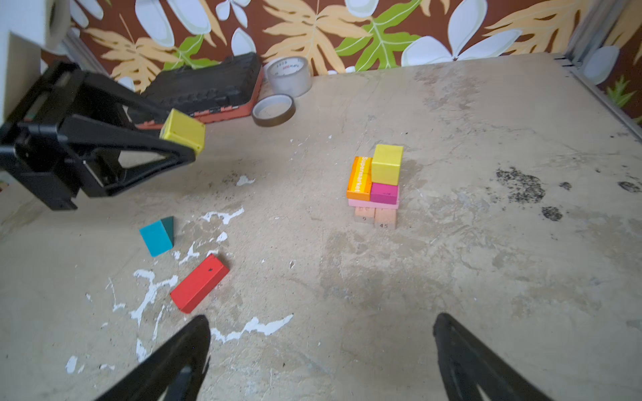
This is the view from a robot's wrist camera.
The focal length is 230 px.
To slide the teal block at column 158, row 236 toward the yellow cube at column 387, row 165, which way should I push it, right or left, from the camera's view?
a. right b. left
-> a
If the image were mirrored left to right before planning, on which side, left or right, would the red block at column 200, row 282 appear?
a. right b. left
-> a
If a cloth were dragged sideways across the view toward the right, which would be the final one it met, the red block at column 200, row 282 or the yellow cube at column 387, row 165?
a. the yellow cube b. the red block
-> a
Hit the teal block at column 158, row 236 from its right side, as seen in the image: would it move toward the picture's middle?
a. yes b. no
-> b
